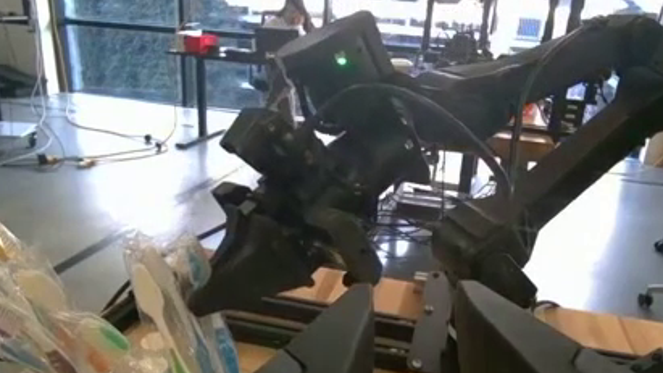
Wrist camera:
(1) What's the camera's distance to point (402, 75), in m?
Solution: 0.405
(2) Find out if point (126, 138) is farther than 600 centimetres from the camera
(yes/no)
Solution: No.
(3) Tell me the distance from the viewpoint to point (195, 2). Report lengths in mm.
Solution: 4557
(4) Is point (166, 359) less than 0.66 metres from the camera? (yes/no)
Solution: Yes.
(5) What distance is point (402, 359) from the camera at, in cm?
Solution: 50.3
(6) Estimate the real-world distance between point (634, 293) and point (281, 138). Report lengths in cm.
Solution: 252.3
